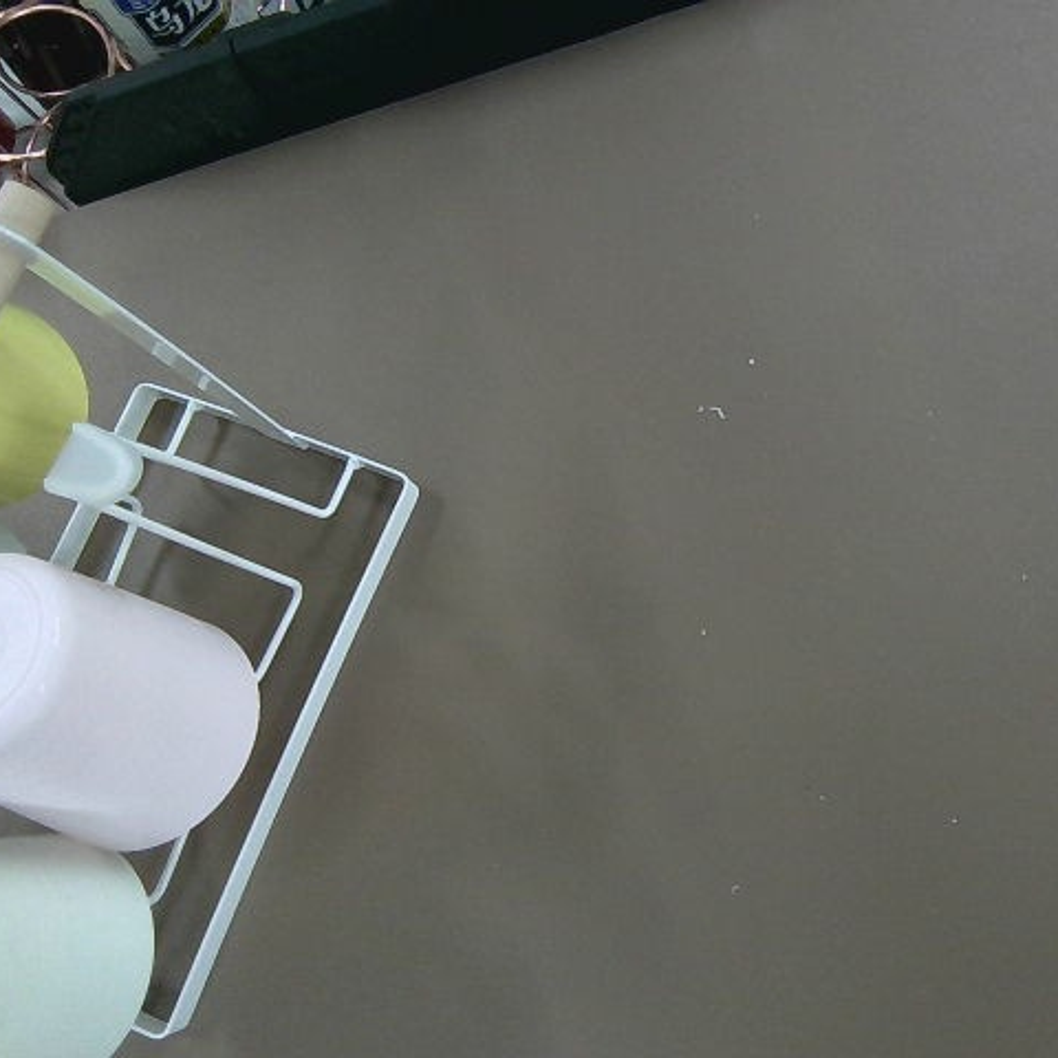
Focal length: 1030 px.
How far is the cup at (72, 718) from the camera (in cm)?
27.9
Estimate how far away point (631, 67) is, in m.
0.47
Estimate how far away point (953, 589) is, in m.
0.40
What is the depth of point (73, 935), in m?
0.28
